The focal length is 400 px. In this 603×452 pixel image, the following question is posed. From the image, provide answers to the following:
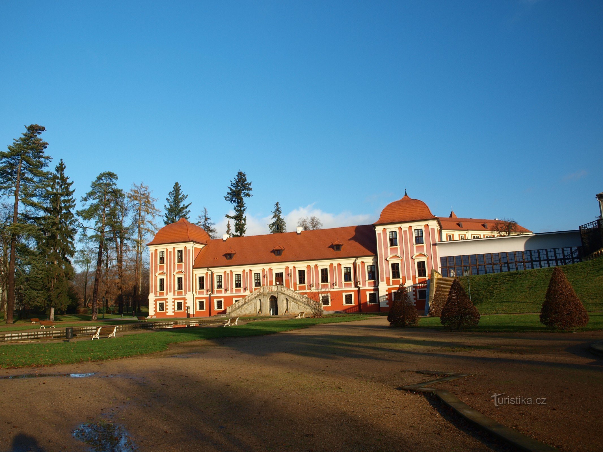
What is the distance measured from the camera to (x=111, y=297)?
5372 cm

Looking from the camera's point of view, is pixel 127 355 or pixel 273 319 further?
pixel 273 319

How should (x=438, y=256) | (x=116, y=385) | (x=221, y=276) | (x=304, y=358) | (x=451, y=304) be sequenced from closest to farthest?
(x=116, y=385) < (x=304, y=358) < (x=451, y=304) < (x=438, y=256) < (x=221, y=276)

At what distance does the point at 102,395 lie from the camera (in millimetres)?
8812

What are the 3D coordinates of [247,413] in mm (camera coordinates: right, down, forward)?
(-948, 3316, 7121)

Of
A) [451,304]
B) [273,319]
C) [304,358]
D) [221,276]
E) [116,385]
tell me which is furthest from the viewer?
[221,276]

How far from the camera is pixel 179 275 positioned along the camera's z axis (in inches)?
2140

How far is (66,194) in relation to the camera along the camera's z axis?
173 ft

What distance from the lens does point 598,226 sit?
37.3m

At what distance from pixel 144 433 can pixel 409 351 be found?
954 cm

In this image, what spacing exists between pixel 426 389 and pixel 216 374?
5.77 m

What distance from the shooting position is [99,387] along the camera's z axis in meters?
9.66

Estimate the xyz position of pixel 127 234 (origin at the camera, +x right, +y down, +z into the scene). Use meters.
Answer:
(-24.66, 1.26, 57.12)

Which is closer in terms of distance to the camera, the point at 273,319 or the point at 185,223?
the point at 273,319

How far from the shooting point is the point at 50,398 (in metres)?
8.62

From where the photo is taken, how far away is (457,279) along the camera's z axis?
22.8 meters

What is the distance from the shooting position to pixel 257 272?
5162 centimetres

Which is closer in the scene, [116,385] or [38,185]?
[116,385]

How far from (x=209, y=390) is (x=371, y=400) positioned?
370 cm

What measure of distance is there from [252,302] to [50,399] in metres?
39.1

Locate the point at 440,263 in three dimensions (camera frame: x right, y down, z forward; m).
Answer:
(15.57, 4.22, 45.16)

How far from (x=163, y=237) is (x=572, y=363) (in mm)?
52886

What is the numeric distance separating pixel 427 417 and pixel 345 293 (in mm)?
41432
